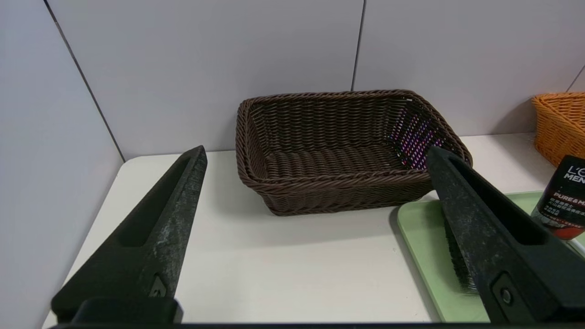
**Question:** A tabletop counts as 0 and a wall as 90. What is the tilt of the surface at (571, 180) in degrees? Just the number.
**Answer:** 78

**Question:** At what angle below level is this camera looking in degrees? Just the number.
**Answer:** 41

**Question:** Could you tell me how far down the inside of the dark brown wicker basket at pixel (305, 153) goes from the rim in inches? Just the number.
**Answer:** 4

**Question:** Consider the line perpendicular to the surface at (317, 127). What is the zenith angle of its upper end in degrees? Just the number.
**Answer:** 83

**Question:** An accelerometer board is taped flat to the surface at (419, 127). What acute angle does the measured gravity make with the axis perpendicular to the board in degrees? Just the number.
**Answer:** 77

